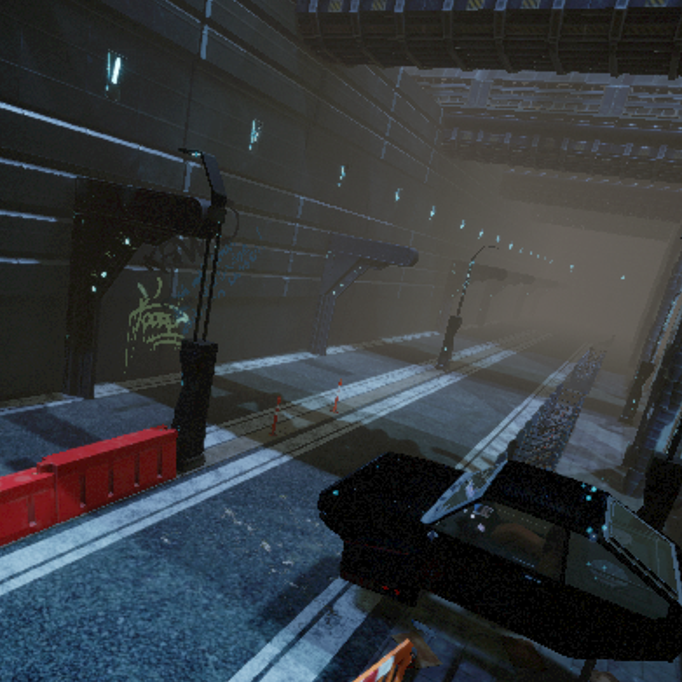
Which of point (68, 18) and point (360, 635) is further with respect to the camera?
point (68, 18)

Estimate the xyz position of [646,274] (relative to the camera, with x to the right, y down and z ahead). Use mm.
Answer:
(40370, -8212, 80210)

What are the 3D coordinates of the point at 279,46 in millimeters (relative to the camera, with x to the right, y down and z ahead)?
(-1884, -8487, 17415)

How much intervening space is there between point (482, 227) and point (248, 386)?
32.2 m

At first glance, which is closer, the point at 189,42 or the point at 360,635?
the point at 360,635

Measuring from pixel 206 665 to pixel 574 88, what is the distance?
29334 mm

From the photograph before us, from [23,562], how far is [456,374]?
21382 millimetres

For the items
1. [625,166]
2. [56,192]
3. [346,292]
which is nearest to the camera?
[56,192]

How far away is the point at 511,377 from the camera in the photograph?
2797 centimetres

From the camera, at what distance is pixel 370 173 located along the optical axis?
25.4 m

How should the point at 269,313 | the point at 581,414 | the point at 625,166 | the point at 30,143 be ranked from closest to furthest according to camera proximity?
the point at 30,143 < the point at 269,313 < the point at 581,414 < the point at 625,166

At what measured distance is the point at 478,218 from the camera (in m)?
43.0

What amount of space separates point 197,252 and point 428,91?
19546 mm

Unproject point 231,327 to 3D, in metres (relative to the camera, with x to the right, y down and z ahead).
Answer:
(-3.78, -0.40, 18.87)

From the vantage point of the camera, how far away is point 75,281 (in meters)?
12.4

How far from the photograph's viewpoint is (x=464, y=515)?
22.3 ft

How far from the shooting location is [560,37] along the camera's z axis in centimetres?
1512

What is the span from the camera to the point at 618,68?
15943 mm

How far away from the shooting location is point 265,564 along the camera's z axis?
7833 mm

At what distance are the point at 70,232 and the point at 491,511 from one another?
10468 mm

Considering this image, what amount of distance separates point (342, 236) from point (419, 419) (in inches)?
349

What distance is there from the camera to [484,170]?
131 feet

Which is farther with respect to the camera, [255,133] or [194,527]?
[255,133]
